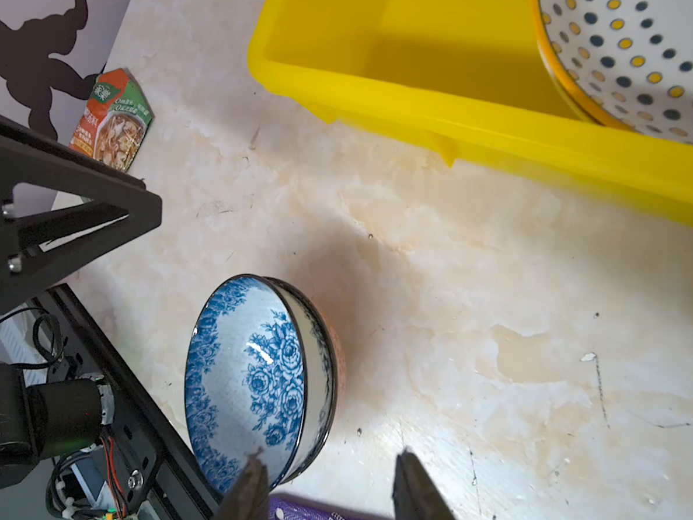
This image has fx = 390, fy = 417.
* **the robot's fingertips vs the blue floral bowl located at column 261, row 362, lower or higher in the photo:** lower
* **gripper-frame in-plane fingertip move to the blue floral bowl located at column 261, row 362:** 1.8 inches left / 4.3 inches down
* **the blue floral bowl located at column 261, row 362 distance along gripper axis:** 6.3 inches
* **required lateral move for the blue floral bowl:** left
